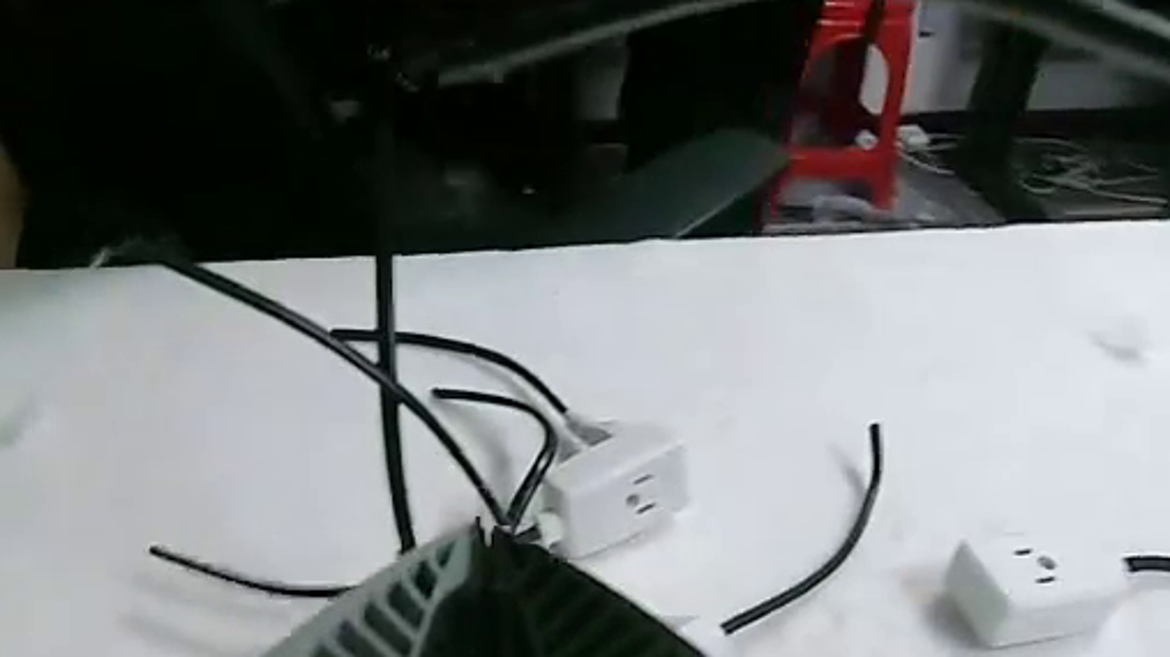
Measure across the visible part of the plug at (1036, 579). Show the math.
Real size: about 3.2 cm
Edges: (1036, 538), (1036, 639)
Apparent size = 639 - 538 = 101 px
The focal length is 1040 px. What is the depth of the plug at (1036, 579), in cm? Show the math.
Distance = focal length * real size / apparent size = 1040 * 3.2 / 101 = 33.0 cm
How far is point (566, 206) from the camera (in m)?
0.683
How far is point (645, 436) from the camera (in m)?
0.357
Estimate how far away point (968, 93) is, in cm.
222.3
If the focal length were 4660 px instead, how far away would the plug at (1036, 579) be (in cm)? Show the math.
Distance = focal length * real size / apparent size = 4660 * 3.2 / 101 = 147.6 cm
